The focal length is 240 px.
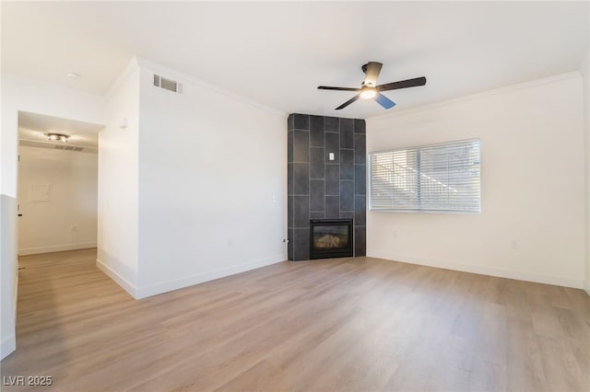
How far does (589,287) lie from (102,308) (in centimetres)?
569

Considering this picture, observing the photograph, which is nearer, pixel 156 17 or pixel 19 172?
pixel 156 17

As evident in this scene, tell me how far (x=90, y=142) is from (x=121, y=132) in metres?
2.61

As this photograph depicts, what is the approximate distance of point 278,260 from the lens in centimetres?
460

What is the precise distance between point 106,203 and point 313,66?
12.4 ft

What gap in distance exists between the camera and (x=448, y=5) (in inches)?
81.6

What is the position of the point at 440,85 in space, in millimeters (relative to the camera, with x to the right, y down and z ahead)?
(2105, -1610, 3539)

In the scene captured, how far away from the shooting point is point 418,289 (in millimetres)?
3195

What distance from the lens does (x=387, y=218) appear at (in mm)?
4836

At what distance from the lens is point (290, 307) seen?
8.74ft

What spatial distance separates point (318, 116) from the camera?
15.9 ft

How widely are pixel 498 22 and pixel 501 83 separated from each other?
1.64m

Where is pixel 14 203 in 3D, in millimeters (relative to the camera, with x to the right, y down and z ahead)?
(-3043, 85, 2646)

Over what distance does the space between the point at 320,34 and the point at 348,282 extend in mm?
3063

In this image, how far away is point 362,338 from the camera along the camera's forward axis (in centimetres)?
207

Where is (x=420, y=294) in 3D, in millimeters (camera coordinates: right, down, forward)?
(1553, 1223, 3014)

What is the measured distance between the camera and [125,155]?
128 inches

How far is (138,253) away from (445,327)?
133 inches

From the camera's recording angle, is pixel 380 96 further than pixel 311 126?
No

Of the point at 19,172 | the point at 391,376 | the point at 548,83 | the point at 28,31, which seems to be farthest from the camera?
the point at 19,172

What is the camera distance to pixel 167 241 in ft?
10.3

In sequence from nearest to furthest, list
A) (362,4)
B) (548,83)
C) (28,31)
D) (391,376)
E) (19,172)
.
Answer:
(391,376) < (362,4) < (28,31) < (548,83) < (19,172)

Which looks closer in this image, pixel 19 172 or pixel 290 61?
pixel 290 61
